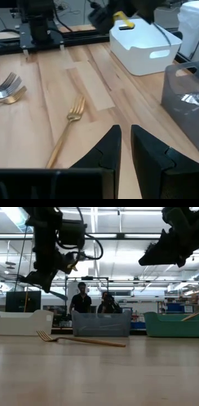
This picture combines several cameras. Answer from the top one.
How far are the pincers' tips from the smooth white plastic bin at pixel (144, 49), in millimetres? Number only.
343
tool tip to the glossy gold metal fork at pixel (64, 135), distance please
[millimetres] Number only.
228
